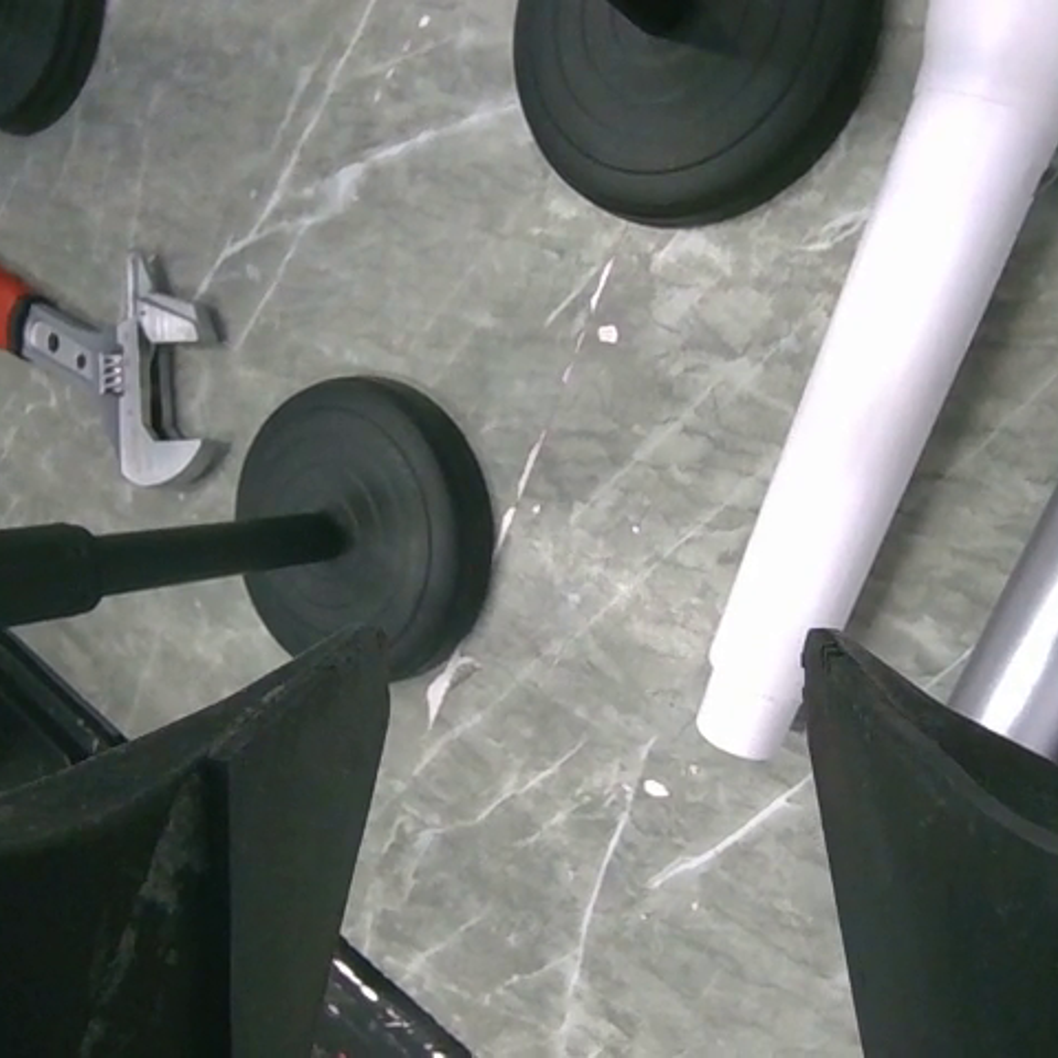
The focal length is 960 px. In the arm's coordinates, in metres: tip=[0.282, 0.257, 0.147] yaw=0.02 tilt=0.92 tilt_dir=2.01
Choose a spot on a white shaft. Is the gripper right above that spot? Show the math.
White shaft: pixel (1021, 54)
Spot straight below the gripper: (811, 576)
Error right in the picture ≈ 0.050 m
Error up in the picture ≈ 0.116 m
Picture right, in the arm's axes = (cos(yaw), sin(yaw)) = (cos(0.02), sin(0.02)) = (1.000, 0.020)
Picture up, in the arm's axes = (-sin(yaw), cos(yaw)) = (-0.020, 1.000)
Move = error right × picture right + error up × picture up = 0.050 × (1.000, 0.020) + 0.116 × (-0.020, 1.000) = (0.048, 0.117) m
Goal = tip + move = (0.282, 0.257) + (0.048, 0.117) = (0.330, 0.374) m
Length of the move = √(0.048² + 0.117²) = 0.126 m
Lined up (within 0.02 m)? 0.126 ≥ 0.02, so no
